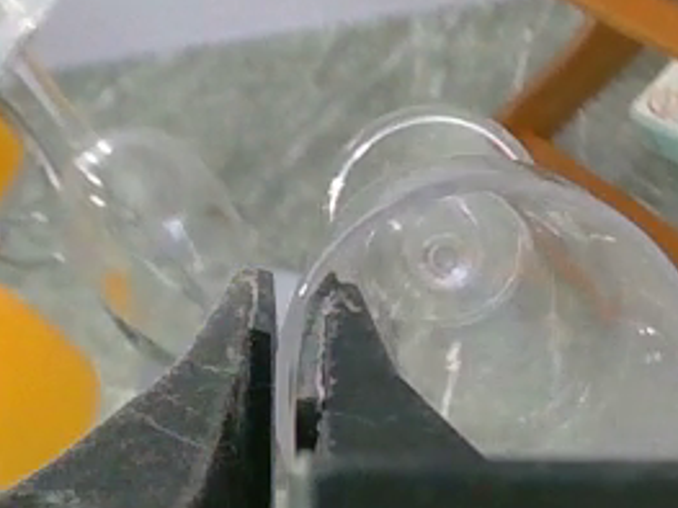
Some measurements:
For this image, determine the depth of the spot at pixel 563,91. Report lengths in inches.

26.0in.

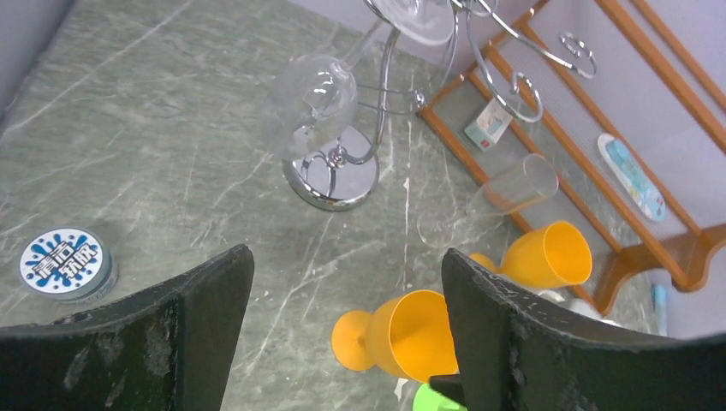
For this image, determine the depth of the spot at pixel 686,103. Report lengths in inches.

18.4in.

